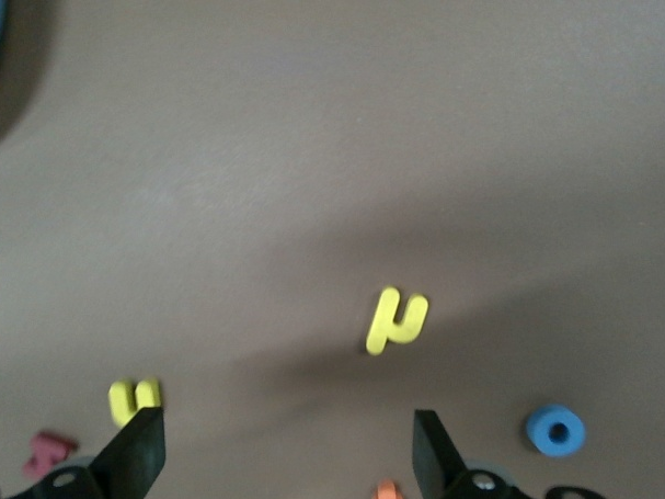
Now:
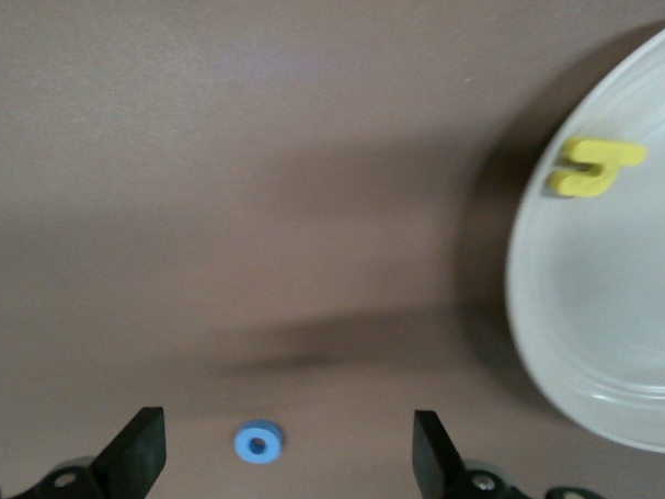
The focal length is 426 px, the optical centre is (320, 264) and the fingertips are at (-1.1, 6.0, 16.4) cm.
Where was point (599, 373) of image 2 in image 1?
out of view
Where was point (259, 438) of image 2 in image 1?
[558, 423]
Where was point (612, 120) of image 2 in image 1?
out of view
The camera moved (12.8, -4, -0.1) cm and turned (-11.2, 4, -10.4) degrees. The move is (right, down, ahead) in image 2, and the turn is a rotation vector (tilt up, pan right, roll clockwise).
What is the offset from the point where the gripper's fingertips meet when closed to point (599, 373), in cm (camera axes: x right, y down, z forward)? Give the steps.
Match in image 1: out of view, so can't triangulate
Depth ≈ 20.8 cm
Right of the camera ≈ 13.8 cm
Down from the camera ≈ 5.4 cm
From the fingertips = (right, down, depth) - fingertips = (13.8, 5.4, 20.8) - (-1.1, 6.0, 16.4) = (14.9, -0.6, 4.4) cm
Between the fingers? no
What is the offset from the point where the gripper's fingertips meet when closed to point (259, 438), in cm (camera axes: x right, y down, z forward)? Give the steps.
Match in image 1: (558, 423)
Lens distortion: small
With the camera's turn undone = (558, 423) rotated by (11.2, -4, 10.4) degrees = (486, 364)
Shift in x = 486 - 259 = 227 px
Pixels from centre = 486 - 320 = 166 px
Depth = (focal length * move right - pixels from centre * move ahead) / shift = (426 * 12.8 - 166 * (-0.1)) / 227 = (5452.8 - (-16.6)) / 227 = 5469.4 / 227 = 24.1 cm
Right of the camera = (x - centre x) * depth / focal length = (259 - 320) * 24.1 / 426 = -3.5 cm
Down from the camera = (y - centre y) * depth / focal length = (438 - 264) * 24.1 / 426 = 9.8 cm
From the fingertips = (right, down, depth) - fingertips = (-3.5, 9.8, 24.1) - (-1.1, 6.0, 16.4) = (-2.4, 3.8, 7.7) cm
Between the fingers? no
